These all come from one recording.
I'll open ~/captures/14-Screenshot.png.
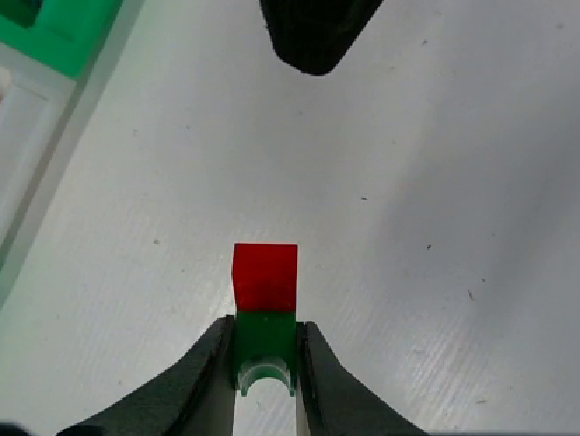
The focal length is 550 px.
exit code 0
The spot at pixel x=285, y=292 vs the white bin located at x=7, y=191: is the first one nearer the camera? Yes
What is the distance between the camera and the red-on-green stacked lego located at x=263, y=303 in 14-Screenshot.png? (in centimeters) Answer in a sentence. From the lens, the red-on-green stacked lego located at x=263, y=303 in 14-Screenshot.png is about 13.9 cm away.
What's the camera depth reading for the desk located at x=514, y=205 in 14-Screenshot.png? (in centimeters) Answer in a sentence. From the look of it, the desk located at x=514, y=205 in 14-Screenshot.png is 29.2 cm from the camera.
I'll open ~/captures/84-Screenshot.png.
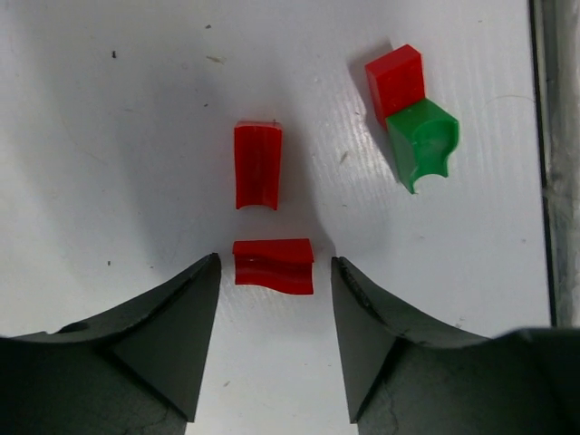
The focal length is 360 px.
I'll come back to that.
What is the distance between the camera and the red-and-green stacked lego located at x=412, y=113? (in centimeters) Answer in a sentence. From the lens, the red-and-green stacked lego located at x=412, y=113 is about 11.9 cm away.
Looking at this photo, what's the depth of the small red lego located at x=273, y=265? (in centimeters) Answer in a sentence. The small red lego located at x=273, y=265 lies at roughly 14.3 cm from the camera.
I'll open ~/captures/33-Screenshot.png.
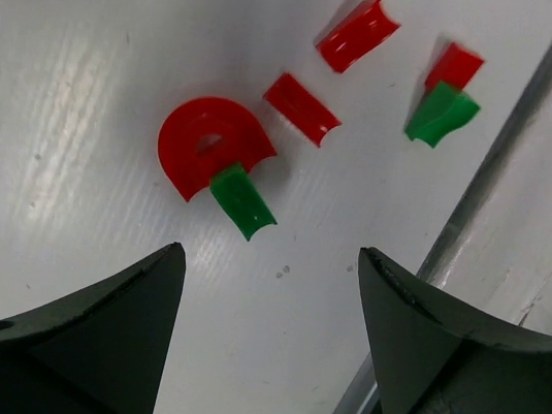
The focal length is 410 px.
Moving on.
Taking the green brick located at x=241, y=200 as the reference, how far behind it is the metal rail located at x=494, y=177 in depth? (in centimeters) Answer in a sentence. The difference in camera distance, the metal rail located at x=494, y=177 minus the green brick located at x=241, y=200, is 6.6 cm.
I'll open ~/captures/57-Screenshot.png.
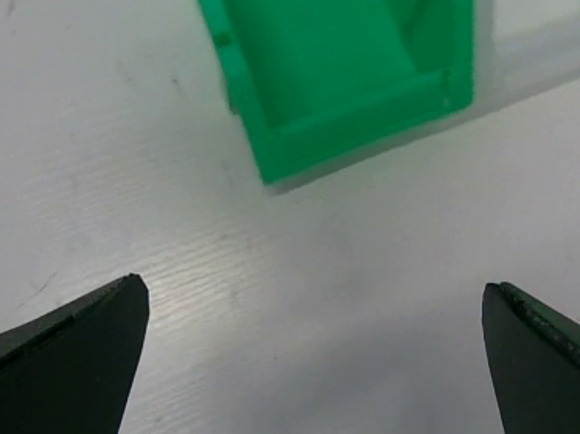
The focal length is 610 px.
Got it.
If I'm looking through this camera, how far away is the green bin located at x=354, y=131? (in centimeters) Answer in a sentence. The distance from the camera to the green bin located at x=354, y=131 is 30.6 cm.
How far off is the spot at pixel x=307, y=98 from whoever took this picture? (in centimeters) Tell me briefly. The spot at pixel x=307, y=98 sits 34.4 cm from the camera.
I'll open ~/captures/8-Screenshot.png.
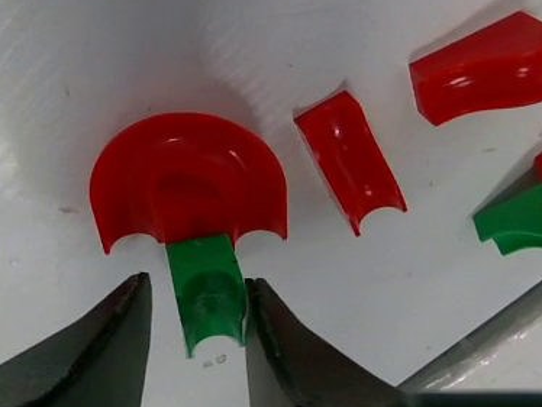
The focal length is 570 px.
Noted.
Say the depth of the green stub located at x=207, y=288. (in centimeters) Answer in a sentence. The scene depth at the green stub located at x=207, y=288 is 13.0 cm.
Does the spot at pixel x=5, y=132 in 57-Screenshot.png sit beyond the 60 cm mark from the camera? No
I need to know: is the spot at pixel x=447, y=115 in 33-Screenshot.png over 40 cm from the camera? No
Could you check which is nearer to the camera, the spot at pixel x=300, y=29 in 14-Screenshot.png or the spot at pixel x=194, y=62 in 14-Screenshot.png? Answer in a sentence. Depth-wise, of the spot at pixel x=300, y=29 in 14-Screenshot.png and the spot at pixel x=194, y=62 in 14-Screenshot.png, the nearer is the spot at pixel x=300, y=29 in 14-Screenshot.png.
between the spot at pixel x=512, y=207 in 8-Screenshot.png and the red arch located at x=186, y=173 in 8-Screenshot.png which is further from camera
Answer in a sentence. When the spot at pixel x=512, y=207 in 8-Screenshot.png and the red arch located at x=186, y=173 in 8-Screenshot.png are compared by camera distance, the farther is the spot at pixel x=512, y=207 in 8-Screenshot.png.
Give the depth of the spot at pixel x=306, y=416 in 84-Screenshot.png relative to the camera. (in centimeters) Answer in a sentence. The scene depth at the spot at pixel x=306, y=416 in 84-Screenshot.png is 19.1 cm.
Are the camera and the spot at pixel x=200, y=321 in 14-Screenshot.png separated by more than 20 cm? Yes
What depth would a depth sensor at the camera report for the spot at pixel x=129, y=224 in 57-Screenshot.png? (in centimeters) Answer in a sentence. The spot at pixel x=129, y=224 in 57-Screenshot.png sits 33.0 cm from the camera.
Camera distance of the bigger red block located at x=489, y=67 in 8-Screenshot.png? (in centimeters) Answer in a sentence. The depth of the bigger red block located at x=489, y=67 in 8-Screenshot.png is 14.5 cm.
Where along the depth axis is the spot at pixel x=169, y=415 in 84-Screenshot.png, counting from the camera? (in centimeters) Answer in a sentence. The spot at pixel x=169, y=415 in 84-Screenshot.png appears at a camera distance of 9.0 cm.
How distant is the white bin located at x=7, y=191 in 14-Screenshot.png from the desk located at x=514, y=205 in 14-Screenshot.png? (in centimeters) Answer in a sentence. The straight-line distance between the desk located at x=514, y=205 in 14-Screenshot.png and the white bin located at x=7, y=191 in 14-Screenshot.png is 27.3 cm.
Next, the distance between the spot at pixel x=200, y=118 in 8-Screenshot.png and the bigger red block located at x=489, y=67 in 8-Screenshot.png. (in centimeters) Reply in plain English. Straight-line distance, the spot at pixel x=200, y=118 in 8-Screenshot.png to the bigger red block located at x=489, y=67 in 8-Screenshot.png: 7.3 cm.
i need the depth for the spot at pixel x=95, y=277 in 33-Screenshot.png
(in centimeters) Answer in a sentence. The picture puts the spot at pixel x=95, y=277 in 33-Screenshot.png at a depth of 20.2 cm.
